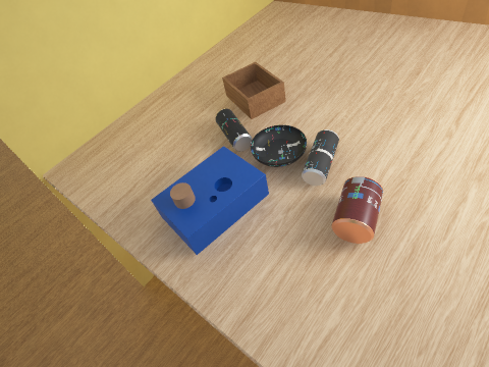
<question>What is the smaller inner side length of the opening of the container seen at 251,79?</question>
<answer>10 centimeters</answer>
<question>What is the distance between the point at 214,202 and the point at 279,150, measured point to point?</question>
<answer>24 centimeters</answer>
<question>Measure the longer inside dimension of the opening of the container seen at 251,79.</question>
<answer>14 centimeters</answer>
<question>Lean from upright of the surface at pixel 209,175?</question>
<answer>90 deg</answer>
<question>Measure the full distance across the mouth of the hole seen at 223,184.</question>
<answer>4 centimeters</answer>
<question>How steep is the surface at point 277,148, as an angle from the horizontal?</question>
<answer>0 deg</answer>
